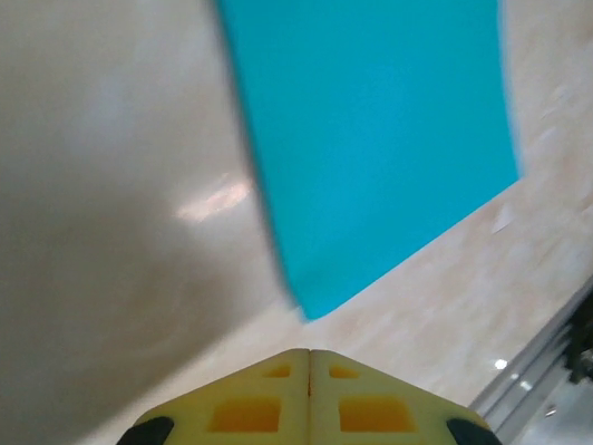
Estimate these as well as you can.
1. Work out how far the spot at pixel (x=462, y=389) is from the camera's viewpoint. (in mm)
The spot at pixel (x=462, y=389) sits about 204 millimeters away.
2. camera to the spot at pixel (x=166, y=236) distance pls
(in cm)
The spot at pixel (x=166, y=236) sits about 8.6 centimeters away.
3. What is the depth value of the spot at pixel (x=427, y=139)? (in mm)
Roughly 128 millimeters from the viewpoint.
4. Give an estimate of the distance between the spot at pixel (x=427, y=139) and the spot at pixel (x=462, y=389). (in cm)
Approximately 13.3 centimeters.
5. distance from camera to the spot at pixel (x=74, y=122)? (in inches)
It's roughly 2.7 inches from the lens.
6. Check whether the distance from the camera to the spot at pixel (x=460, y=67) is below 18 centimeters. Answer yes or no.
Yes
